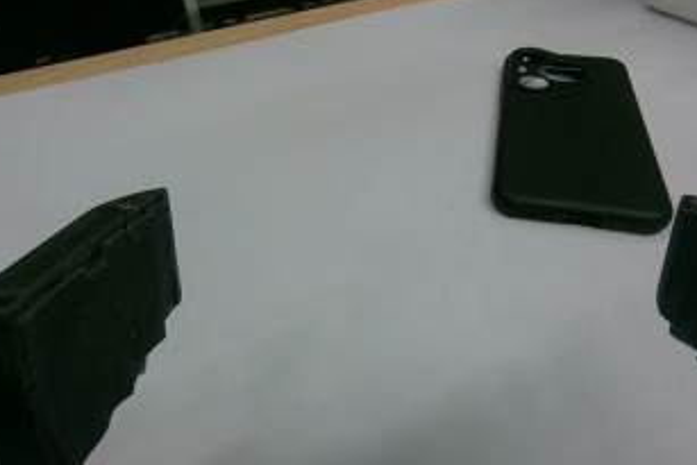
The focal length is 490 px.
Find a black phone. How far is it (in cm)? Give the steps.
Pixel: (577, 175)
Opposite edges: (499, 129), (652, 149)
Size in pixels = √((652 − 499)² + (149 − 129)²) = 154 px
True size ≈ 7.5 cm
Distance = focal length × true size / size in pixels = 490 × 7.5 / 154 = 23.9 cm
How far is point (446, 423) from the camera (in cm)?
15.4
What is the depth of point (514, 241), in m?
0.214
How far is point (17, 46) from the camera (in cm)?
158.9
